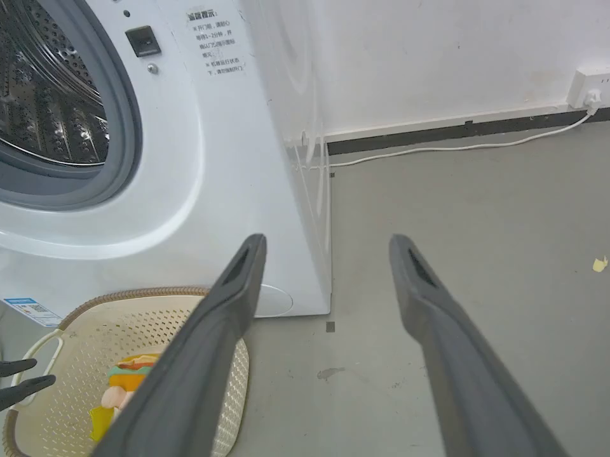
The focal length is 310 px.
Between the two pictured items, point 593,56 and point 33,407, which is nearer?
point 33,407

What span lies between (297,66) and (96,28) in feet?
0.907

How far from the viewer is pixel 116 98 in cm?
30.3

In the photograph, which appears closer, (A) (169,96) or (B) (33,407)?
(A) (169,96)

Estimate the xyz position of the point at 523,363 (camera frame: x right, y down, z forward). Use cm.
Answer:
(33.9, 21.0, 46.2)

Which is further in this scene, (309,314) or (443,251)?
(443,251)

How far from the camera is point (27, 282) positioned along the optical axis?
20.90 inches

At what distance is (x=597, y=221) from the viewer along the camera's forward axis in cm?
59.9

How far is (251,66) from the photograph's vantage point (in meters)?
0.256

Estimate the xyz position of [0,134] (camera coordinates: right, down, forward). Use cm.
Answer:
(-43.9, -13.6, 44.8)

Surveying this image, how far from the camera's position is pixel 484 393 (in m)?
0.059

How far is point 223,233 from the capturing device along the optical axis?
40.7 cm

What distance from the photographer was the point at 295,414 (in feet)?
1.588

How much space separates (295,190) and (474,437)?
1.023 feet

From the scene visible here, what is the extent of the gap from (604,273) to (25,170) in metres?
0.966

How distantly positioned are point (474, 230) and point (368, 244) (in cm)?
22.7

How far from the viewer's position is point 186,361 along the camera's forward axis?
0.067 metres
